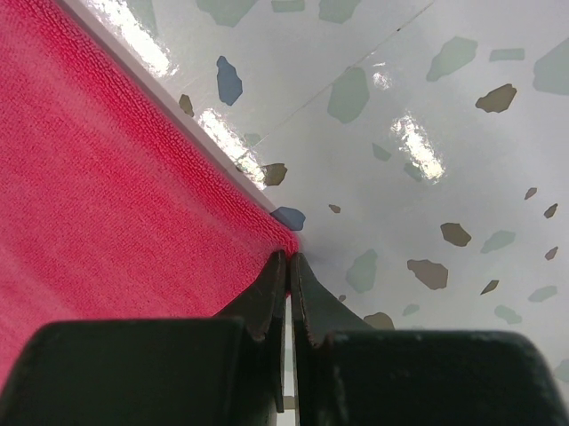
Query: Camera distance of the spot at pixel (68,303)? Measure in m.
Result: 0.174 meters
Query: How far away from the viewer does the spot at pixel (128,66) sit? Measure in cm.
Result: 12.3 centimeters
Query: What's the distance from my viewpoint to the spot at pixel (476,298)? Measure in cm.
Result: 15.2 centimeters
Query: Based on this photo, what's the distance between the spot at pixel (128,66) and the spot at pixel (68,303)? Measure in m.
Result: 0.122 meters
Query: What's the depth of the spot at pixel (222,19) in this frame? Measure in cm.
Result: 11.4 centimeters
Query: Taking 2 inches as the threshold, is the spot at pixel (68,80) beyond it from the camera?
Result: Yes
